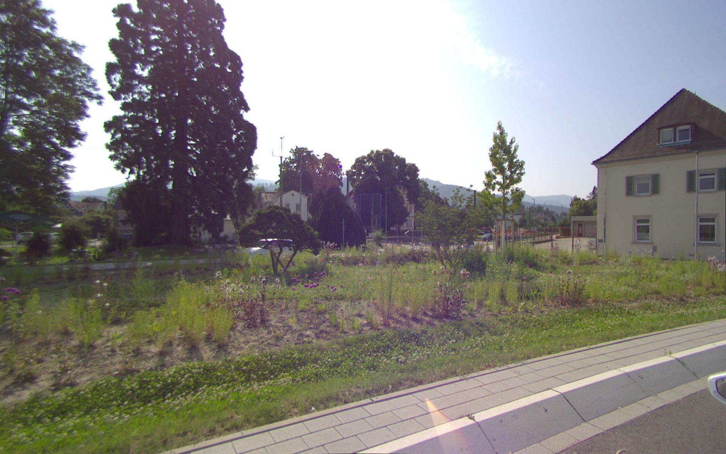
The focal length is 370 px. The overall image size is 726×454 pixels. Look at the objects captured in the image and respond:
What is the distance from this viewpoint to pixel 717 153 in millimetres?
29301

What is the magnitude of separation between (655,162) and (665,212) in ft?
13.8

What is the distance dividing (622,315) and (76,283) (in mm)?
12472

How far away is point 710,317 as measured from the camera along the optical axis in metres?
5.82

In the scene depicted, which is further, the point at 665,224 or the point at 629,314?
the point at 665,224

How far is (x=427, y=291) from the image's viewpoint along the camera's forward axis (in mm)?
6802

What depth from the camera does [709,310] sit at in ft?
20.6

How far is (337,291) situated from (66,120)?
26.1m

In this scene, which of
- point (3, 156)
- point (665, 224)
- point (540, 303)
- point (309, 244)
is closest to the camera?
point (540, 303)

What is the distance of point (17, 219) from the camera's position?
69.0ft

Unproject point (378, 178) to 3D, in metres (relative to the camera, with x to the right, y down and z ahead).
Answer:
(2.64, -10.31, 77.41)

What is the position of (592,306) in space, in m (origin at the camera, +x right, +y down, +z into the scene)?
(4.31, 1.41, 7.08)

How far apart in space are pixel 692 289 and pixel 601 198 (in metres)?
30.0

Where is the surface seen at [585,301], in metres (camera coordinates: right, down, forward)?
(4.46, 1.39, 7.54)

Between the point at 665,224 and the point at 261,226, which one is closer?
the point at 261,226

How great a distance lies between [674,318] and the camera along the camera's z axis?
5762mm

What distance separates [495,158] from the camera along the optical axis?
642 inches

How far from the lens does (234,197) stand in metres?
37.1

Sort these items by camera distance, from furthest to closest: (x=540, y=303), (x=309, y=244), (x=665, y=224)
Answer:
(x=665, y=224) > (x=309, y=244) > (x=540, y=303)

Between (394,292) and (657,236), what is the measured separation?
116ft

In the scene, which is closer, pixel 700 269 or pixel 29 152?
pixel 700 269

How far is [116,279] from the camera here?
1026cm

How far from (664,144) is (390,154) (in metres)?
49.8
